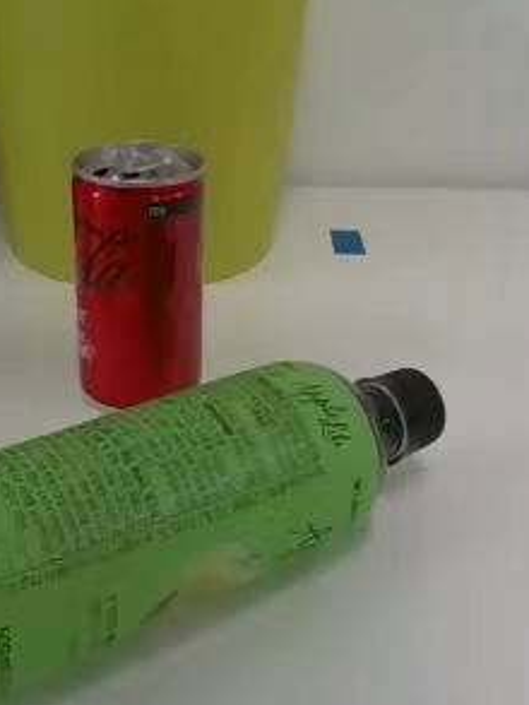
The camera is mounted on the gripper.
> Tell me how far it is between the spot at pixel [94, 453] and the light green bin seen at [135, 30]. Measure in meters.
They're about 0.238 m apart.
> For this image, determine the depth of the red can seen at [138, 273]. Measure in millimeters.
I'd estimate 363 mm.
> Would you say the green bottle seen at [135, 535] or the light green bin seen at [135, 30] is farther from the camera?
The light green bin, it's more distant.
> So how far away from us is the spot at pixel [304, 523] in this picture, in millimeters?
Looks like 292 mm.
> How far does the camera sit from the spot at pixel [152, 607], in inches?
I'd say 10.5 in.
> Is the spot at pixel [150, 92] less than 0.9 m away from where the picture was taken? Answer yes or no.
Yes
